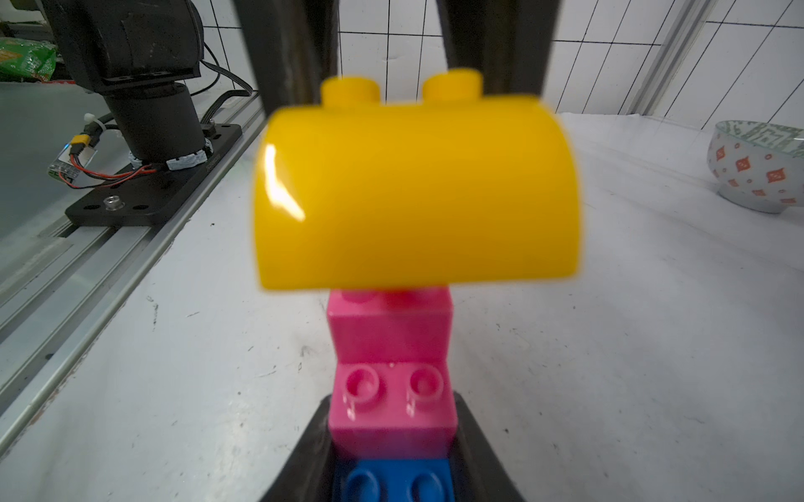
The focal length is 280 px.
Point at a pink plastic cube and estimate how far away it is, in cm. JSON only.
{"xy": [392, 408], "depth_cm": 7.5}
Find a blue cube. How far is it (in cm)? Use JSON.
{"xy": [367, 480], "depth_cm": 7.8}
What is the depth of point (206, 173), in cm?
27.6
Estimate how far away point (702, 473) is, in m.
0.115
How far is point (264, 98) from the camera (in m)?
0.052
